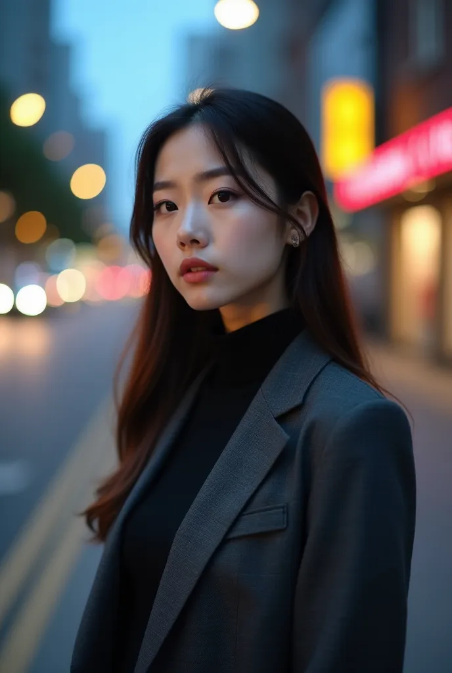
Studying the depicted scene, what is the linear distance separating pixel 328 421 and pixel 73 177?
88.4ft

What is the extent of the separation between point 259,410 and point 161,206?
57 centimetres

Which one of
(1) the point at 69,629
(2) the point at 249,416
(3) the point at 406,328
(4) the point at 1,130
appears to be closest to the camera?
(2) the point at 249,416

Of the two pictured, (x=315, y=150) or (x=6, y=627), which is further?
(x=6, y=627)

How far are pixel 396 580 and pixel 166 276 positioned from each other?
3.79 feet

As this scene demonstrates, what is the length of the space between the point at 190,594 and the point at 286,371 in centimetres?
52

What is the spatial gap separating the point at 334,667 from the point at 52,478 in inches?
229

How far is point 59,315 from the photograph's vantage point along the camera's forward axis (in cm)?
3597

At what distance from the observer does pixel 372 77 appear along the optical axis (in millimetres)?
19844

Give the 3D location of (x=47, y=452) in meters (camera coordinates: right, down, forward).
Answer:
(-1.85, 1.20, 7.82)

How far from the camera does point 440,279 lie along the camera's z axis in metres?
14.6

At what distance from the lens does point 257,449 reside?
1.58 meters

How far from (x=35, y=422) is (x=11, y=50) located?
34.4 m

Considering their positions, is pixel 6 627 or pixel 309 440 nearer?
pixel 309 440

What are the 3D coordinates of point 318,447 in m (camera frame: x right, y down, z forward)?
(0.18, 0.21, 1.43)

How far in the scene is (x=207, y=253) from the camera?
171cm

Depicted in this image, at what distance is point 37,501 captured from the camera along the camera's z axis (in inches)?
241

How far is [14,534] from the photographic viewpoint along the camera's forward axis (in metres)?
5.30

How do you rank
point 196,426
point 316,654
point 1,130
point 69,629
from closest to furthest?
point 316,654, point 196,426, point 69,629, point 1,130

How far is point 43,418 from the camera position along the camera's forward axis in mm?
9758

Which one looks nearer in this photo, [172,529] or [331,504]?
[331,504]

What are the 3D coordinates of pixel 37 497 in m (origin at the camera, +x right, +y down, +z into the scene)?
(-1.56, 1.33, 6.21)

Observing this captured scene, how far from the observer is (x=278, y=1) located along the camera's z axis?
33469 mm
